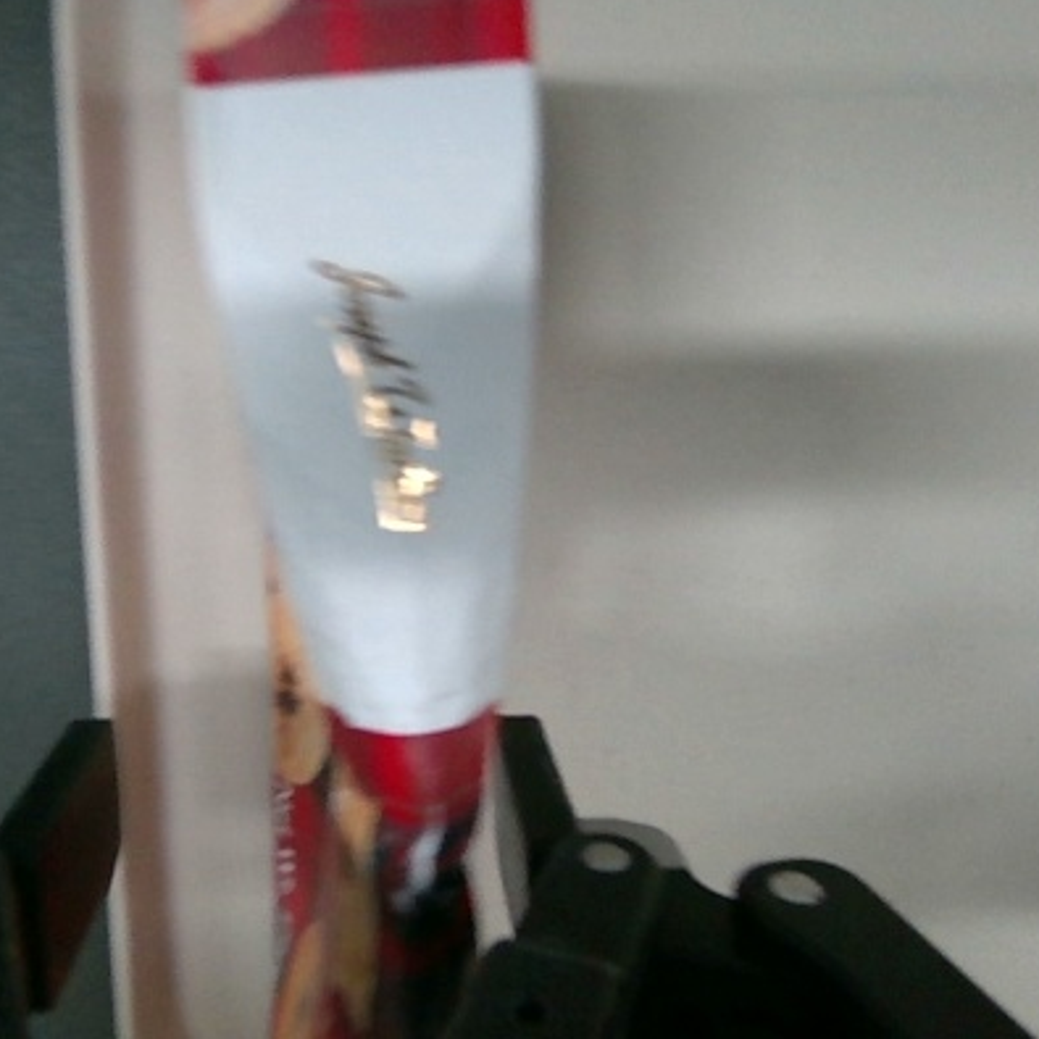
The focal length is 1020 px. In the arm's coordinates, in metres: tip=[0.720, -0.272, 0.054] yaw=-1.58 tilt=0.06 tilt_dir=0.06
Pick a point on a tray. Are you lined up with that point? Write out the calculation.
Tray: pixel (864, 564)
Spot straight below the gripper: (305, 686)
Offset right in the picture: about 0.113 m
Offset up in the picture: about 0.018 m
Picture right, in the arm's axes = (cos(yaw), sin(yaw)) = (cos(-1.58), sin(-1.58)) = (-0.009, -1.000)
Picture up, in the arm's axes = (-sin(yaw), cos(yaw)) = (1.000, -0.009)
Move = offset right * picture right + offset up * picture up = 0.113 * (-0.009, -1.000) + 0.018 * (1.000, -0.009) = (0.017, -0.113) m
New position = tip + move = (0.720, -0.272) + (0.017, -0.113) = (0.737, -0.385) m
Length of the move = sqrt(0.017^2 + (-0.113)^2) = 0.114 m
Lined up (within 0.02 m)? 0.114 >= 0.02, so no
